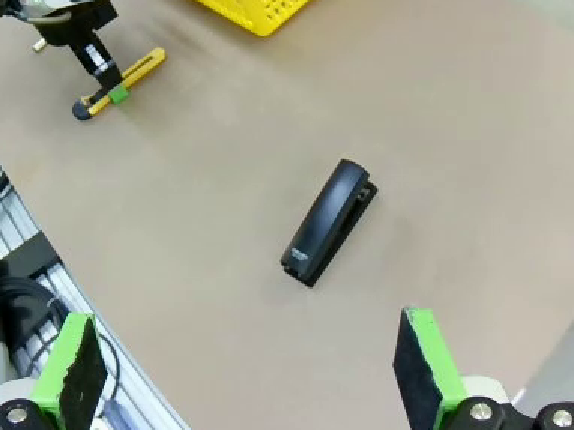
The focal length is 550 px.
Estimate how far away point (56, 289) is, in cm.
74.2
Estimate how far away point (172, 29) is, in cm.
73.9
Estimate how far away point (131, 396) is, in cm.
62.9
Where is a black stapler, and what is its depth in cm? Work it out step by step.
Location: (349, 191)
Edge pixels: (292, 276), (363, 170)
Size in the image = sqrt((363 - 292)^2 + (276 - 170)^2) = 128 px
Physical size: about 11.6 cm
Distance = focal length * physical size / size in the image = 550 * 11.6 / 128 = 49.8 cm
